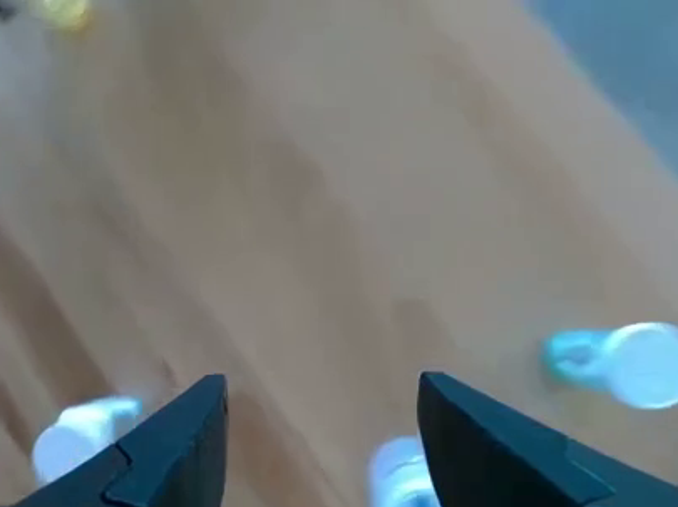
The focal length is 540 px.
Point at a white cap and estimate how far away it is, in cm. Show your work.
Location: (650, 350)
Edges: (652, 323), (652, 409)
Apparent span = 409 - 323 = 86 px
True span ≈ 2.6 cm
Distance from the camera = focal length * true span / apparent span = 540 * 2.6 / 86 = 16.3 cm
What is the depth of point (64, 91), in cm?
41.5
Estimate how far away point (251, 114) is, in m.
0.249
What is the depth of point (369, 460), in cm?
23.4
